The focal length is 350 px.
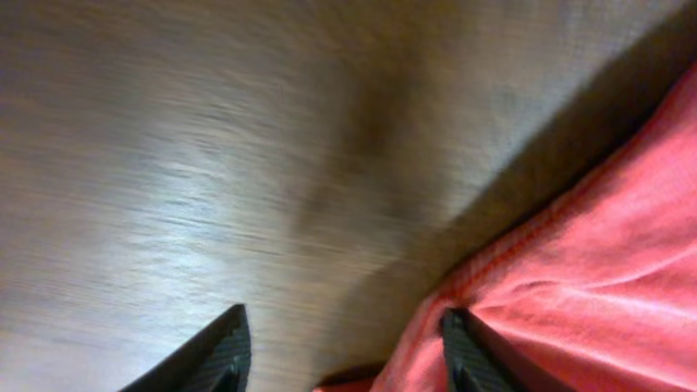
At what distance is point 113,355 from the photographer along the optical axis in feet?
0.526

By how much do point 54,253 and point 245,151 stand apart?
89 mm

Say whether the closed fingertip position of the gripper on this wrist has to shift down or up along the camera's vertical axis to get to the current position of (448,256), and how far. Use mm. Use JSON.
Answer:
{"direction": "up", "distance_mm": 17}

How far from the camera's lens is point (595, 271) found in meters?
0.080

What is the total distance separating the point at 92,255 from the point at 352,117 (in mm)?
104

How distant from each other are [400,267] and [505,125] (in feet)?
0.158

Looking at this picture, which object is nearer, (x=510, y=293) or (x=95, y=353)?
(x=510, y=293)

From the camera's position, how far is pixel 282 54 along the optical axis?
7.1cm

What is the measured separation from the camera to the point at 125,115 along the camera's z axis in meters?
0.085

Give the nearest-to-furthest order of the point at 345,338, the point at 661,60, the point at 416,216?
the point at 661,60, the point at 416,216, the point at 345,338

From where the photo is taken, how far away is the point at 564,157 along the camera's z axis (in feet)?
0.247

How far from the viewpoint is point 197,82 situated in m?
0.077

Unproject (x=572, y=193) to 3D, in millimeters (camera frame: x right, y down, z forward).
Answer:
(49, -1, 78)

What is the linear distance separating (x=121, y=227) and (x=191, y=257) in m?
0.023

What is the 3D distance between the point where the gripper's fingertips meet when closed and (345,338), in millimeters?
35

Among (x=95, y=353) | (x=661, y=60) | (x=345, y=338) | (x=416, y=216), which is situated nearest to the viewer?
(x=661, y=60)

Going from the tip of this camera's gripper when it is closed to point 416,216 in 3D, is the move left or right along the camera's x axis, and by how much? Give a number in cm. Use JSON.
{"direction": "right", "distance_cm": 1.8}

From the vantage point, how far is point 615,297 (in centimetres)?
8.8

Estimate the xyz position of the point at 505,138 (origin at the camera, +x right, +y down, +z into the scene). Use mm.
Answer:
(33, -12, 75)

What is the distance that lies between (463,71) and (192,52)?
2.18 inches

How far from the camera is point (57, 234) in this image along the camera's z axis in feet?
0.376

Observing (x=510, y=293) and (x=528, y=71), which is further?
(x=510, y=293)

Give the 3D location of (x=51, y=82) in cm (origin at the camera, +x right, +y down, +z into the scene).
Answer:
(-7.0, -2.7, 8.2)

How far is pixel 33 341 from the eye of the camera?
0.163 metres

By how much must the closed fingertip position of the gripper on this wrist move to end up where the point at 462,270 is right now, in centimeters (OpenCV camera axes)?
(3.2, -1.3, 0.1)

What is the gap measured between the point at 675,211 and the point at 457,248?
4.5 centimetres

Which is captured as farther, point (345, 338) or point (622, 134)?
point (345, 338)
